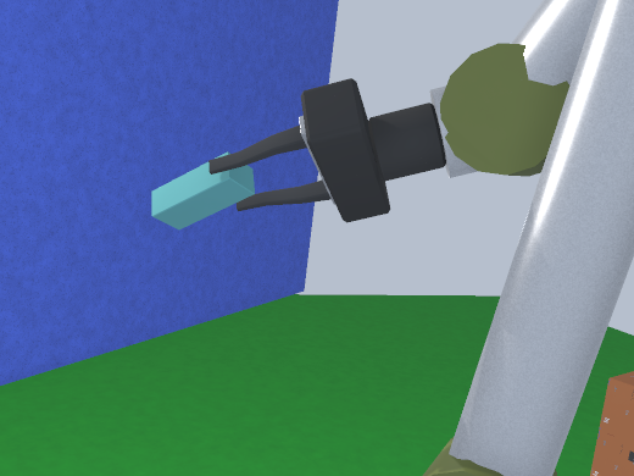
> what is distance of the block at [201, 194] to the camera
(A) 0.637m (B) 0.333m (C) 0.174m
A
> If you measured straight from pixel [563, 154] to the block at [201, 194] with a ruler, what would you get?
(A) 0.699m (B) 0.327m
B
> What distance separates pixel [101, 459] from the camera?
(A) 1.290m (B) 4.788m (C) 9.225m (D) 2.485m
D
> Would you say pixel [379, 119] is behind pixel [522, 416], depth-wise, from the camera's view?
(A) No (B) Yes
B
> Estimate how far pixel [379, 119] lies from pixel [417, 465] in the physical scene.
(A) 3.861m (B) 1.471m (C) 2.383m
C
